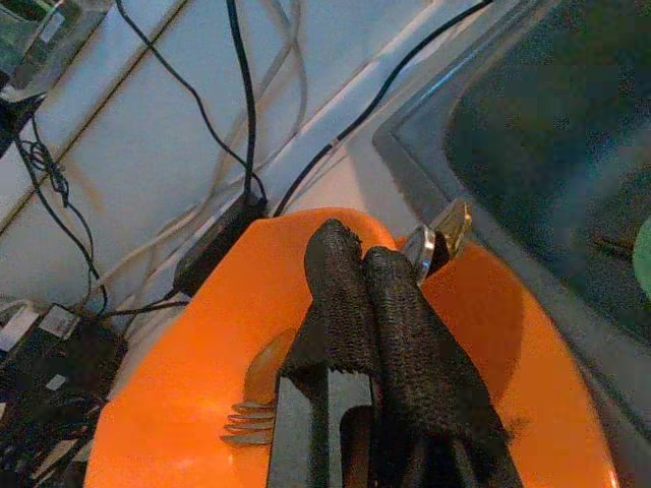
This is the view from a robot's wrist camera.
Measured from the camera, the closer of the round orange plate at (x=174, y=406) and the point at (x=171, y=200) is the round orange plate at (x=174, y=406).
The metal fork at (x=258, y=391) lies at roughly 250 mm from the camera.
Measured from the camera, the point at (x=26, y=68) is 353 mm away.
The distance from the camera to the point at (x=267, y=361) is 255 mm.
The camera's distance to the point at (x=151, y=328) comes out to 512 mm.
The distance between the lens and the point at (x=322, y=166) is 448 mm.
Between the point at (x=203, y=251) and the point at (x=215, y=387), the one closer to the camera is the point at (x=215, y=387).
